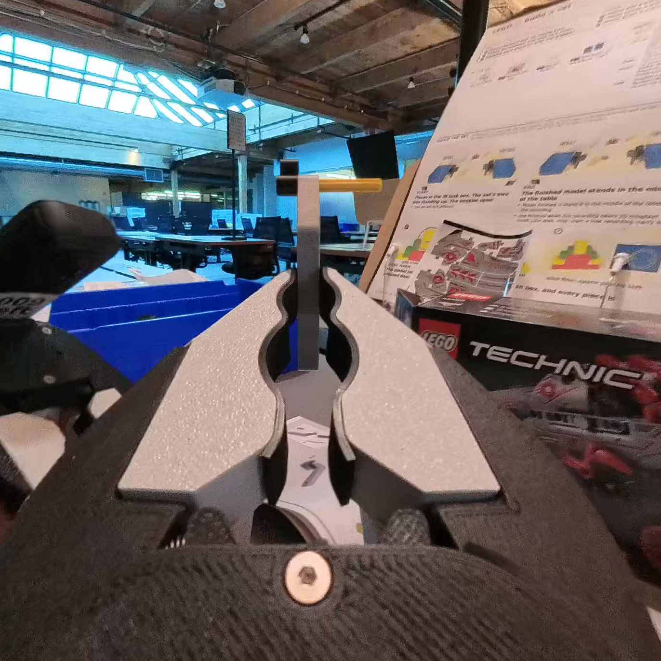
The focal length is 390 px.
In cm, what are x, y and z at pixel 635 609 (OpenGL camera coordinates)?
(3.9, -3.6, -5.5)

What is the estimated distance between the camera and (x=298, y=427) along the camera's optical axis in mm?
388

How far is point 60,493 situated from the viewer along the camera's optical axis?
62mm

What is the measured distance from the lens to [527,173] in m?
0.412

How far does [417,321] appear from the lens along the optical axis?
0.957 feet

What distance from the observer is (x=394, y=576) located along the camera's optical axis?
52mm

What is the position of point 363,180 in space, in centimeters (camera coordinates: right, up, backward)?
(1.2, 5.7, -14.3)

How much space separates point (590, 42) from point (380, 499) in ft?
1.871

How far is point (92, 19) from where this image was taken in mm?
3960

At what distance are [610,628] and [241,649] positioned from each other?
0.150ft

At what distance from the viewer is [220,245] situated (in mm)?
3425

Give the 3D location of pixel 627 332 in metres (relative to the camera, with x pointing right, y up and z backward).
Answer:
(0.166, 0.001, -0.231)

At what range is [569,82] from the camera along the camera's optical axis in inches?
16.60

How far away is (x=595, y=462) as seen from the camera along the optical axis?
0.244 meters

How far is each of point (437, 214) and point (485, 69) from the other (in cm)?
22.6
